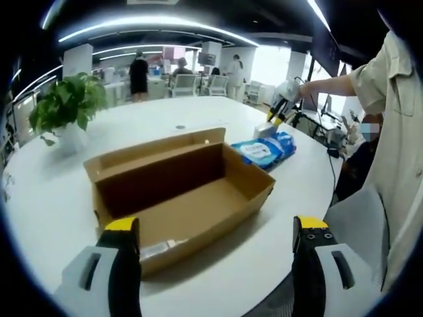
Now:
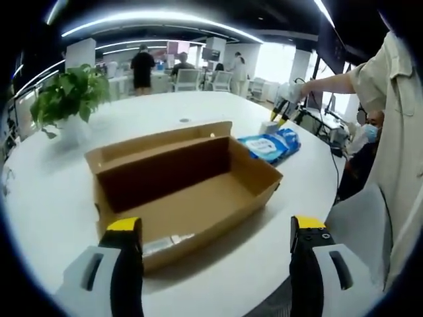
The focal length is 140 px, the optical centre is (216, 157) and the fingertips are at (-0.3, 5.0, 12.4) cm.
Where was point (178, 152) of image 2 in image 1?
[174, 160]
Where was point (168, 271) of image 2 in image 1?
[165, 274]
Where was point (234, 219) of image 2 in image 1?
[229, 222]
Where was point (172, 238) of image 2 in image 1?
[168, 242]
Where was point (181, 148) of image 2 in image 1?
[177, 156]
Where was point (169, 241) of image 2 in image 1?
[165, 246]
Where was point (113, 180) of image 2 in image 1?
[111, 188]
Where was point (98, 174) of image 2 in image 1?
[97, 182]
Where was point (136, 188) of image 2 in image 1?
[134, 195]
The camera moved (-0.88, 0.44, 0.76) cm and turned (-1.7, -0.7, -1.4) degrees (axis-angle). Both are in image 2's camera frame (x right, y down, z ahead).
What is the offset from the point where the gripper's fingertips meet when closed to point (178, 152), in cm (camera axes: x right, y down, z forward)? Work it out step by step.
In image 1: (174, 160)
Lens distortion: small
Without the rotation = (174, 160) rotated by (1.7, 0.7, 1.4) degrees = (176, 155)
Shift in y = 155 - 152 = 3 px, too small to triangulate
Depth by eye ~ 25.5 cm
Right of the camera ~ -7.1 cm
Down from the camera ~ -0.9 cm
From the fingertips = (right, down, depth) - fingertips = (-7.1, -0.9, 25.5) - (-0.3, 5.0, 12.4) = (-6.8, -5.9, 13.1) cm
Would closing now pinch that exact spot? no
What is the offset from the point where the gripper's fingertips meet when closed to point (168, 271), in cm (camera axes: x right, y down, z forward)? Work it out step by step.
In image 1: (165, 274)
Lens distortion: too large to triangulate
Depth by eye ~ 14.9 cm
Right of the camera ~ -7.4 cm
Down from the camera ~ 17.1 cm
From the fingertips = (right, down, depth) - fingertips = (-7.4, 17.1, 14.9) - (-0.3, 5.0, 12.4) = (-7.1, 12.1, 2.5) cm
Would closing now pinch that exact spot? no
